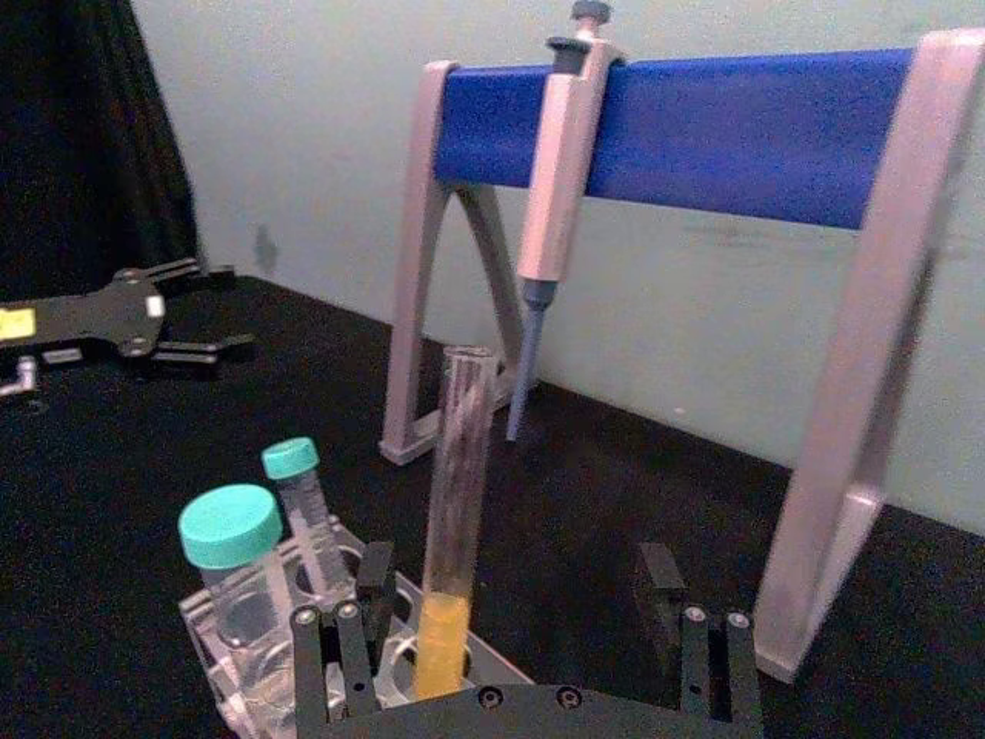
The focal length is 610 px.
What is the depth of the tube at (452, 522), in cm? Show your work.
Actual size ≈ 1.8 cm
Edge pixels: (429, 520), (479, 525)
Size in the image = √((479 - 429)² + (525 - 520)²) = 50 px
Depth = focal length × actual size / size in the image = 610 × 1.8 / 50 = 22.0 cm
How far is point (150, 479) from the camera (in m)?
0.455
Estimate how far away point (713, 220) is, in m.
0.408
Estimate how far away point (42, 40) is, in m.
0.798
